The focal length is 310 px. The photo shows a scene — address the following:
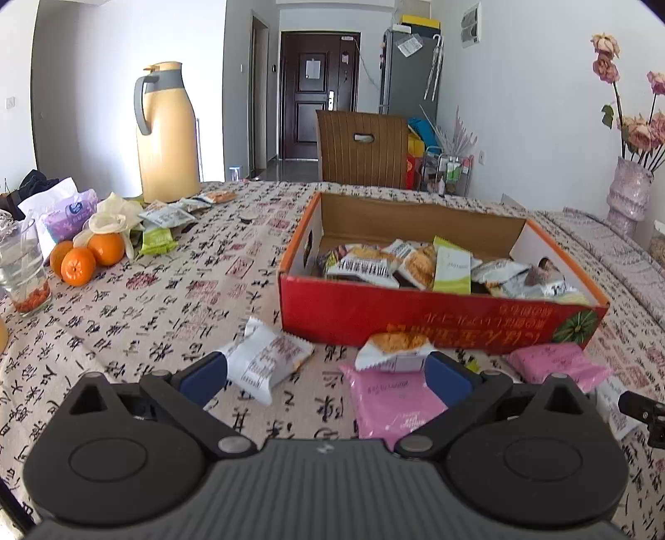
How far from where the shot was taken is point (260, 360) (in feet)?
0.706

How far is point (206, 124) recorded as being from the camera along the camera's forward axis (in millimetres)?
2377

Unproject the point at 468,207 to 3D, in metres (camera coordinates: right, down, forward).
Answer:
(0.323, -0.160, 0.645)

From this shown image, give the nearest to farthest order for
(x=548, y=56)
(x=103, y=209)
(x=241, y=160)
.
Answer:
(x=103, y=209)
(x=548, y=56)
(x=241, y=160)

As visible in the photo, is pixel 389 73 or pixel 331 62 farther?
pixel 331 62

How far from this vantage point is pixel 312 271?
1.201 feet

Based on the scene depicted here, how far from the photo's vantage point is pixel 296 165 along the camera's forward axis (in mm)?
4147

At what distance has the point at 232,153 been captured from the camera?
2.758m

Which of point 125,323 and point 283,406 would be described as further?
point 125,323

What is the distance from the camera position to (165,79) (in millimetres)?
471

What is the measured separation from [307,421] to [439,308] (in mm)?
130

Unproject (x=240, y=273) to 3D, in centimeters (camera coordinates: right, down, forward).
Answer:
(-10.2, -0.5, 36.1)

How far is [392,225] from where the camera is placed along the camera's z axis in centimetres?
43.2

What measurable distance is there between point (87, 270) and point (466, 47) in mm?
2647

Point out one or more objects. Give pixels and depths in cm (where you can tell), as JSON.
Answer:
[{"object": "white snack packet", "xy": [270, 359], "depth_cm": 21.9}, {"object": "pink packet", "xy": [387, 395], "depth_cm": 20.1}, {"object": "orange-printed packet", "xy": [395, 349]}, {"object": "table", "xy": [175, 291], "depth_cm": 32.5}, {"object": "red cardboard box", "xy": [437, 316], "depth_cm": 23.5}, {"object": "yellow thermos jug", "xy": [166, 133], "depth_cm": 51.7}]

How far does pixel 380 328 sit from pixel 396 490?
20.6cm

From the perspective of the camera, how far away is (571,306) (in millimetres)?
213

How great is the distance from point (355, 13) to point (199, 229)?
472.8 centimetres
